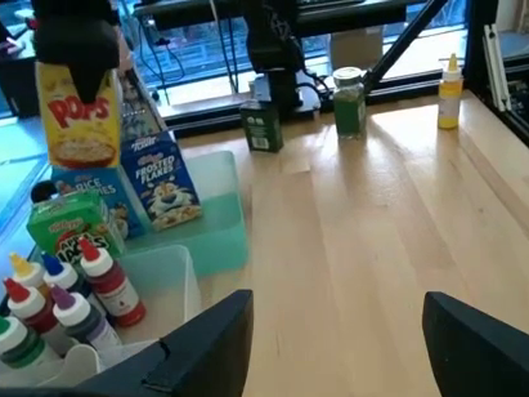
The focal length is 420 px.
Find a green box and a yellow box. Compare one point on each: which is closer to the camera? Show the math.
Green box: at (259, 114), depth ≈ 67.3 cm
Yellow box: at (81, 124), depth ≈ 44.4 cm
Comparison: 44.4 < 67.3
Closer: yellow box
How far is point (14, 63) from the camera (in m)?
1.723
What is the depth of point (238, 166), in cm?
69.8
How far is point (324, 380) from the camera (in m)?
0.388
